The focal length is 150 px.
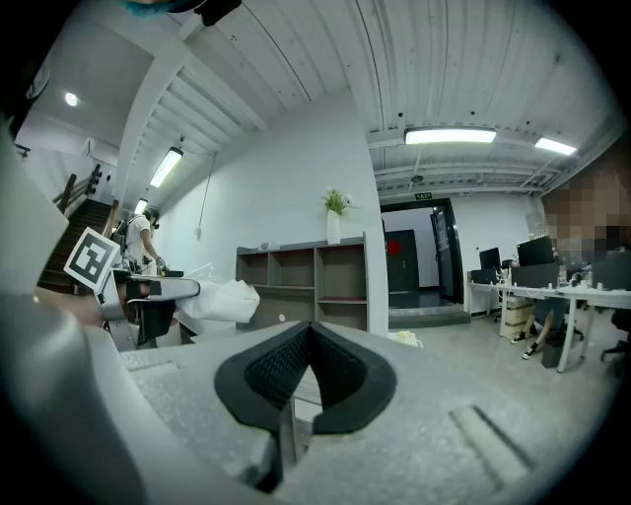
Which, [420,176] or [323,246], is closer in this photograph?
[323,246]

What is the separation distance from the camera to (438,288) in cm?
314.5

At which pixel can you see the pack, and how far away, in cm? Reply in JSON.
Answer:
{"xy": [222, 302], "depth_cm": 21.3}

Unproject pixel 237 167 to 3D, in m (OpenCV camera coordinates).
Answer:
(-0.855, -0.915, 1.394)

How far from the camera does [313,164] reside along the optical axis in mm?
991

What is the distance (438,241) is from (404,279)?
1317 millimetres

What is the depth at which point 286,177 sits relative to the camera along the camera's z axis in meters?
1.071

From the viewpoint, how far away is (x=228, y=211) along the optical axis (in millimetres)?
1314

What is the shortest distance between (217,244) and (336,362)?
1587mm

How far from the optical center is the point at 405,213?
144.47 inches

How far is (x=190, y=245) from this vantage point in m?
1.588

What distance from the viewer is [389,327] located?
2.512m

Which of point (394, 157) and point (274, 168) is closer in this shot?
point (274, 168)

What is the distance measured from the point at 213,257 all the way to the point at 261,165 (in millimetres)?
1011

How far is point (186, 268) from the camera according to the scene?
61.76 inches

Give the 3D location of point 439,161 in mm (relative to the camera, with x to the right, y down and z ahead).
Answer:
(1983, -1438, 1764)

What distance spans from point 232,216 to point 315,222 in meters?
0.864

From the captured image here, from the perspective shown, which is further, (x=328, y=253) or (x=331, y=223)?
(x=328, y=253)
